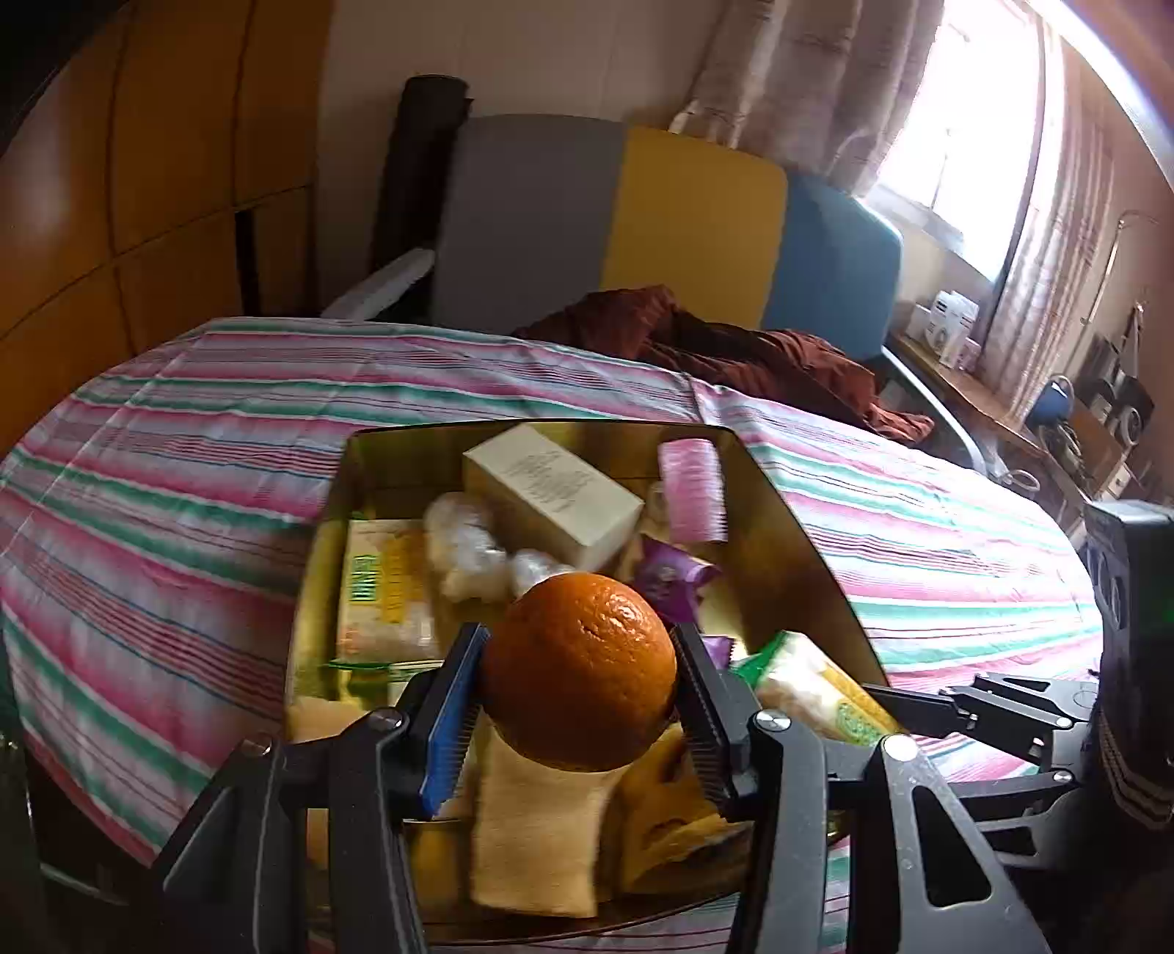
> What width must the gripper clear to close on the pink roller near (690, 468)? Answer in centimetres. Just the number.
3.8
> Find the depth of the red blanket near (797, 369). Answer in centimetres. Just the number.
58.2
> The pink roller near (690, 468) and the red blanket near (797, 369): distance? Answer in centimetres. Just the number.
44.1
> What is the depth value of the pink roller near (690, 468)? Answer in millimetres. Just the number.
269
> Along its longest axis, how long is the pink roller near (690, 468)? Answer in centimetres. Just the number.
6.4
